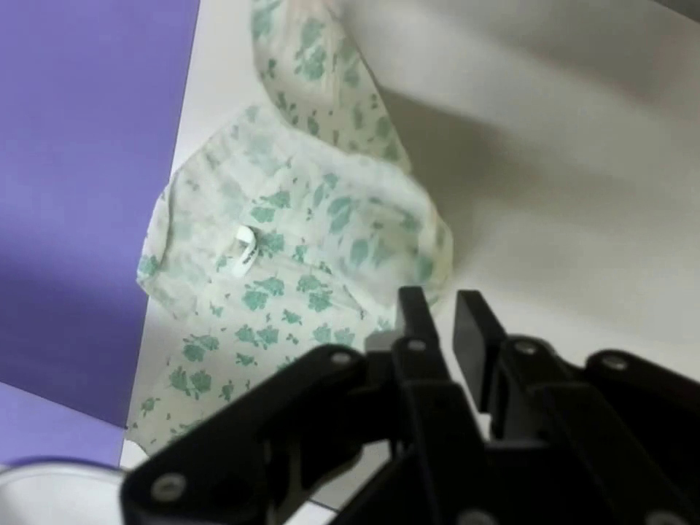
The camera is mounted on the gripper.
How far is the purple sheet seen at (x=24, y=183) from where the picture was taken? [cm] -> 31.1 cm
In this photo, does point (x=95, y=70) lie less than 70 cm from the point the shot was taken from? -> yes
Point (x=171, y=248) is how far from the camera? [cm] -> 32.6 cm
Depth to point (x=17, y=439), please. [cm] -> 34.8 cm
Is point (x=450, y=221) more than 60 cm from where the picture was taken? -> no
